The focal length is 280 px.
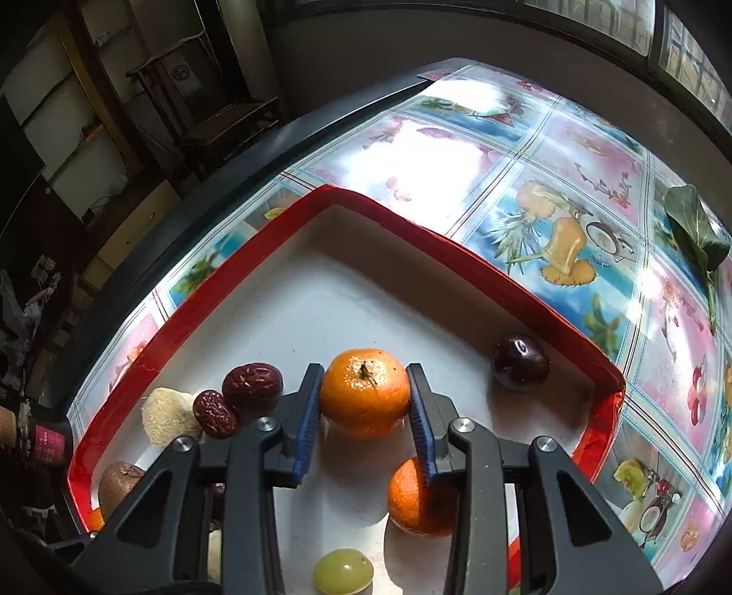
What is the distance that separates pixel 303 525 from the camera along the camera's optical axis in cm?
9.8

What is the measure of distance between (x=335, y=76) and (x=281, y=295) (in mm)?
1519

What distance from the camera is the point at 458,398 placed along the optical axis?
119mm

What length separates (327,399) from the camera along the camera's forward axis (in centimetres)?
10.3

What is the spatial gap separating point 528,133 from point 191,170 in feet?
5.237

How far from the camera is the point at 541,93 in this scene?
0.806ft

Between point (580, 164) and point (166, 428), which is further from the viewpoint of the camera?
point (580, 164)

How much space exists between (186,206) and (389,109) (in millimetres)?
236

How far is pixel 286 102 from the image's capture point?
1443 millimetres

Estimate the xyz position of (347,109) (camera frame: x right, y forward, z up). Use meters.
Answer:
(-0.016, 0.258, 0.212)

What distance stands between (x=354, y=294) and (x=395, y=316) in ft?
0.083

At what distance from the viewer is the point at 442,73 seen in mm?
299

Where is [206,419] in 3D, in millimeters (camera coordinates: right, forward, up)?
(-75, 112, -56)

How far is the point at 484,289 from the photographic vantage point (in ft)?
0.414

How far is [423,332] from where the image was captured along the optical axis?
0.136m

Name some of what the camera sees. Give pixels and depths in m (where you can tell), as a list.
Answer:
- tray (481, 270): 0.122 m
- mandarin (364, 391): 0.098 m
- leaf (695, 233)

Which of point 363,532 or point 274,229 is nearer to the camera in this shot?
point 363,532

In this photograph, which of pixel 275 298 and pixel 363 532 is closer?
pixel 363 532
